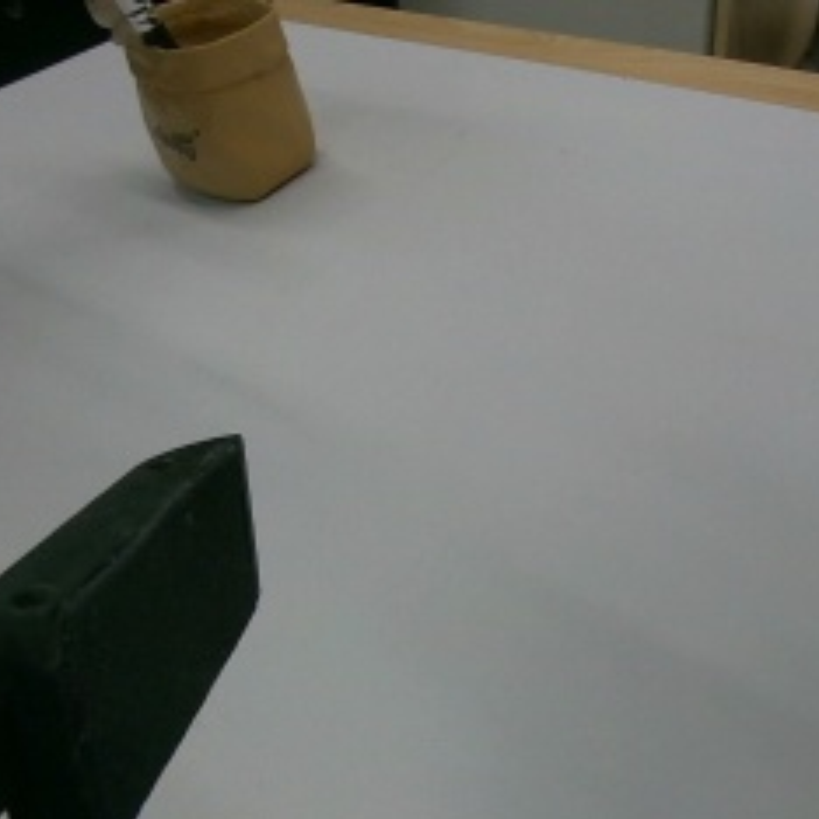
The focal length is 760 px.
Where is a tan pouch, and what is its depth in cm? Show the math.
Pixel: (222, 106)
Edge pixels: (144, 122), (294, 74)
Size in the image = √((294 − 144)² + (122 − 74)²) = 157 px
Physical size ≈ 7.7 cm
Depth = focal length × physical size / size in the image = 760 × 7.7 / 157 = 37.3 cm
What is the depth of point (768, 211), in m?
0.338
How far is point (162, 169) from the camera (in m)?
0.425
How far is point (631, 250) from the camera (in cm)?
32.7
